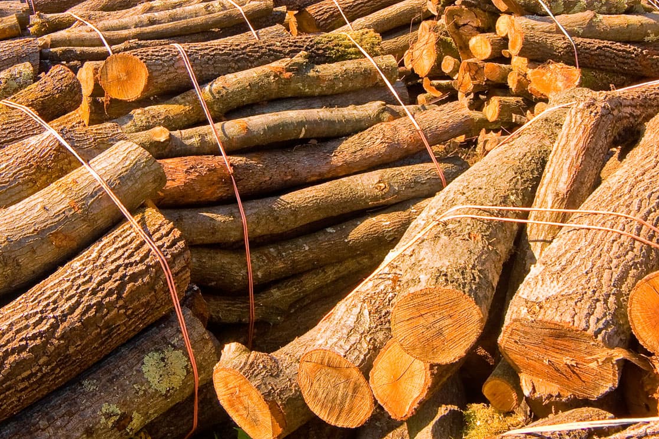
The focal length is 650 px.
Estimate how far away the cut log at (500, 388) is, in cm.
253.5
